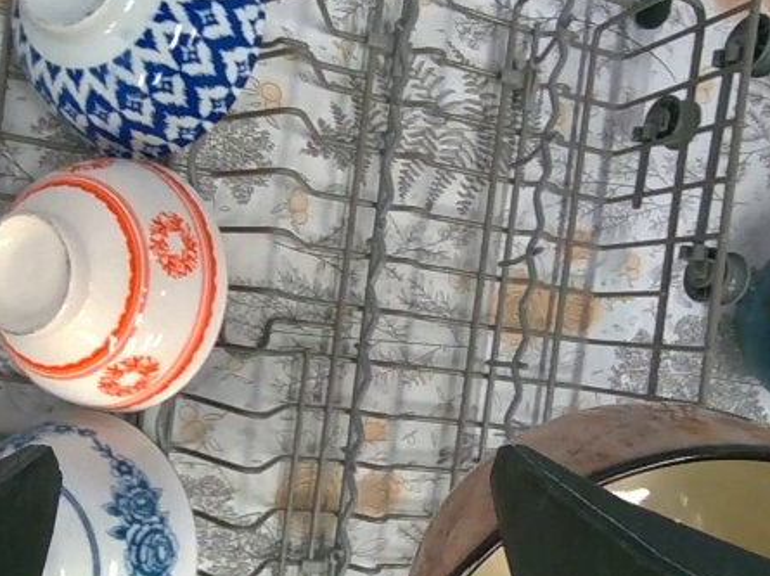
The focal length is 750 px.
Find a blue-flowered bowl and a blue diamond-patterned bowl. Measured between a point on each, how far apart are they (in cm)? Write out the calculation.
Blue-flowered bowl: pixel (108, 540), depth ≈ 29.0 cm
Blue diamond-patterned bowl: pixel (144, 33), depth ≈ 28.4 cm
Difference in the image plane ≈ 19.6 cm
Depth difference = 29.0 − 28.4 = 0.6 cm
Straight-line distance = √(difference in the image plane² + depth difference²) = √(19.6² + 0.6²) = 19.6 cm
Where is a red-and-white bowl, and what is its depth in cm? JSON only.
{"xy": [104, 281], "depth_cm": 28.3}
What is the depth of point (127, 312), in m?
0.287
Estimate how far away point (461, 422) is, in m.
0.441
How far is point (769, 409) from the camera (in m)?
0.521
